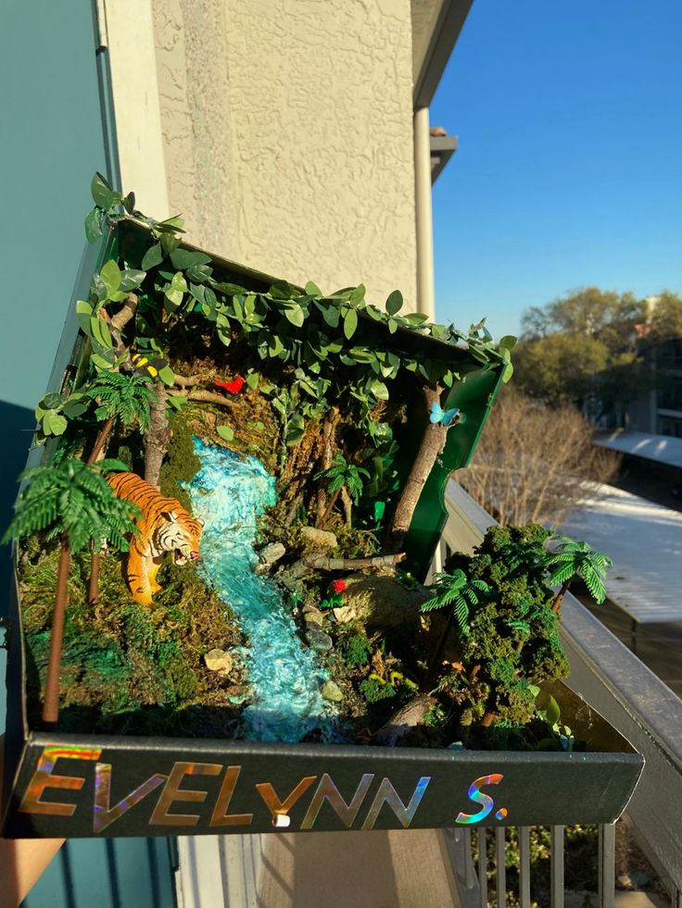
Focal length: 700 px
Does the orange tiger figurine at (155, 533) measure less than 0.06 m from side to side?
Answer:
yes
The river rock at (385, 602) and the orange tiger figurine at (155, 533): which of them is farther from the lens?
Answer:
river rock
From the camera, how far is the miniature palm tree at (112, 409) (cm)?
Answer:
37.6
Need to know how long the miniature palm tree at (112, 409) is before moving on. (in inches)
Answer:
5.0
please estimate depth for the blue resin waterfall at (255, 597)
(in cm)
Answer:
44.7
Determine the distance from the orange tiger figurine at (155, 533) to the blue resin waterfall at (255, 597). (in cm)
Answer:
8.7
